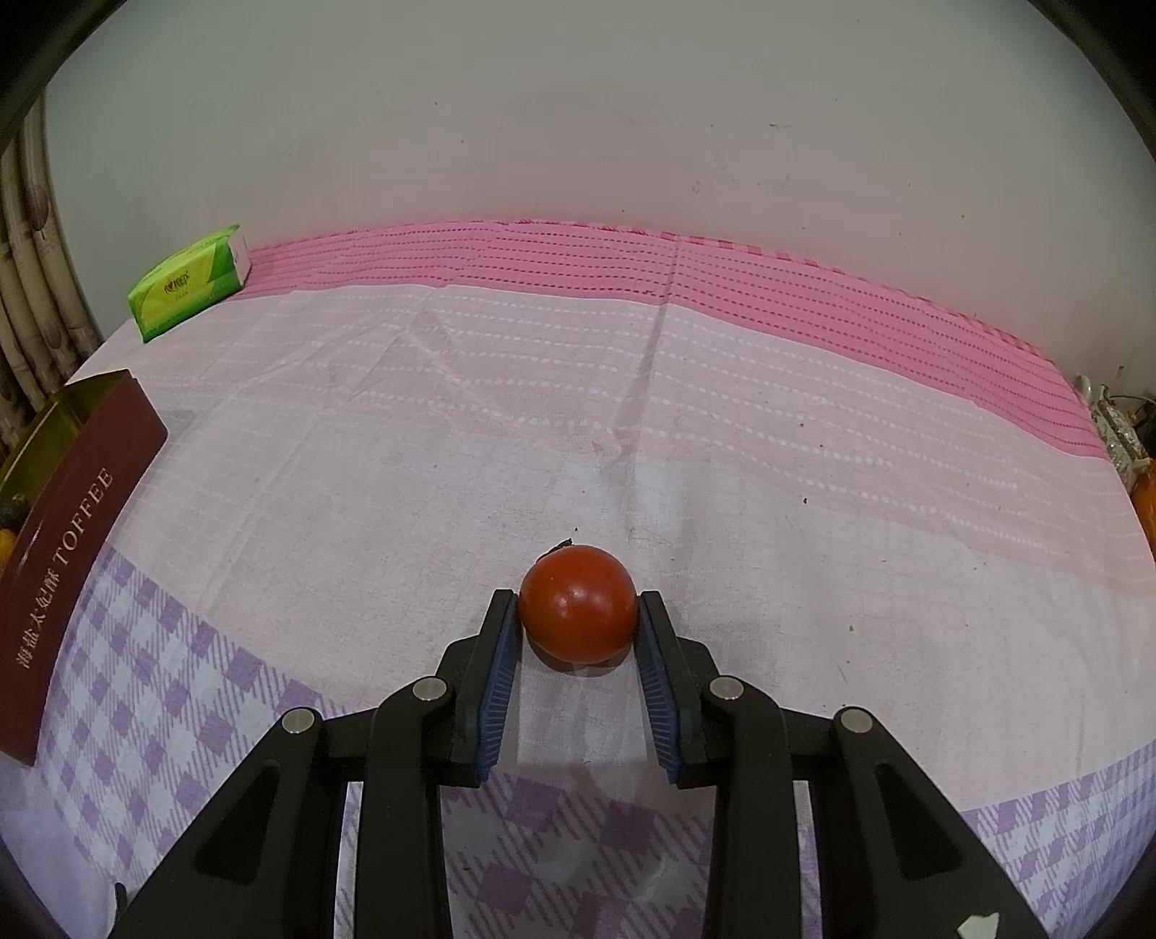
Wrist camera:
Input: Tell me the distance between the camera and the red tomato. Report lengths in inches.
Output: 4 in.
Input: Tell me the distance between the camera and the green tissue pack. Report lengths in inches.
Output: 12 in.
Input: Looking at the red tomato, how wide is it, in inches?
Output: 1 in.
